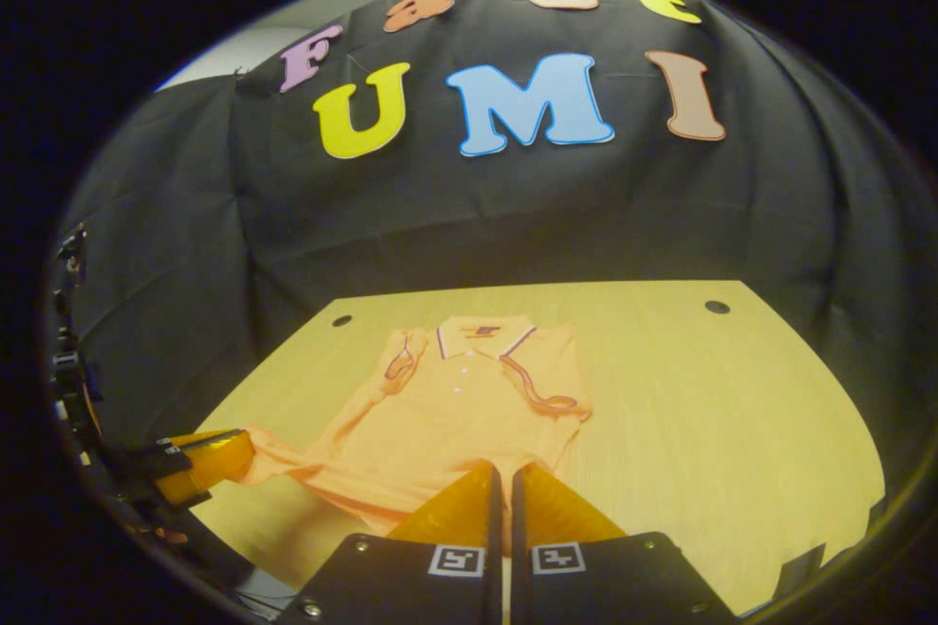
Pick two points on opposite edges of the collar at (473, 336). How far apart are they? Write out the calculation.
Physical span ≈ 15.3 cm
Opposite edges: (437, 337), (527, 336)
Span in the image = √((527 − 437)² + (337 − 336)²) = 90 px
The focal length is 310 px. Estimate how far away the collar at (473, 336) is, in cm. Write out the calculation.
Distance = focal length × physical span ÷ span in the image = 310 × 15.3 ÷ 90 = 52.7 cm
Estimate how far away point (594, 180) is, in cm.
55.9
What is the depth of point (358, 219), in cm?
70.1
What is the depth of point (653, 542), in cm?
6.0
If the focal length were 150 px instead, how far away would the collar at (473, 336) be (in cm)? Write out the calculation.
Distance = focal length × physical span ÷ span in the image = 150 × 15.3 ÷ 90 = 25.5 cm
